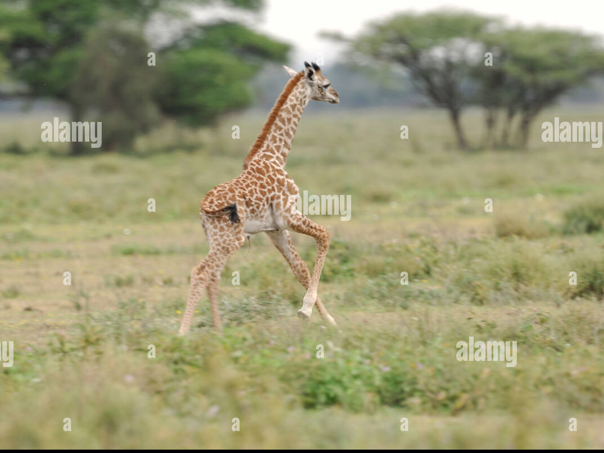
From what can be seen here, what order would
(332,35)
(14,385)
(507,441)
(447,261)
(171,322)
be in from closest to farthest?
(507,441)
(14,385)
(171,322)
(447,261)
(332,35)

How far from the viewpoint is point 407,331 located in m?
6.38

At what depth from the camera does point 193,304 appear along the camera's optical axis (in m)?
6.36

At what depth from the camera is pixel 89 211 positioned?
1540 cm

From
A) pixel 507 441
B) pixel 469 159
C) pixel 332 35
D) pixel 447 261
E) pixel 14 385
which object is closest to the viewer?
pixel 507 441

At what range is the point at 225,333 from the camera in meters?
6.35

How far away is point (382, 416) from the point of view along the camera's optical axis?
5134mm

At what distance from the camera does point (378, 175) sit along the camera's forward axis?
68.3ft

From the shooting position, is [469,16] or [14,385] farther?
[469,16]

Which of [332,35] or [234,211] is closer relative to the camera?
[234,211]

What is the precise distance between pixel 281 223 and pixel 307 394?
5.93ft

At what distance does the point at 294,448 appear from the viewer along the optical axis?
4345 millimetres

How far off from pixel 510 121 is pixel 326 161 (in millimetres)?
9182

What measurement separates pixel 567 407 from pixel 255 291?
3.93 meters

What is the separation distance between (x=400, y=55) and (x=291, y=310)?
24.3m

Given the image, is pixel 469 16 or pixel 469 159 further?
pixel 469 16

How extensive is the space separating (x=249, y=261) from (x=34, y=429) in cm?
506

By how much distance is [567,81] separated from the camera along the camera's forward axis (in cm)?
3080

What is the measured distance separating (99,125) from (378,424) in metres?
24.0

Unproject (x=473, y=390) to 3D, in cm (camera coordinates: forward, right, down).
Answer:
(535, 113, 108)

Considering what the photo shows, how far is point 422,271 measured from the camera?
356 inches

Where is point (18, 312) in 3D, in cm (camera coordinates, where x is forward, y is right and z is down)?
(834, -287, 87)

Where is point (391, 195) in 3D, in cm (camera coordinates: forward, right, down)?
(1698, 187, -64)
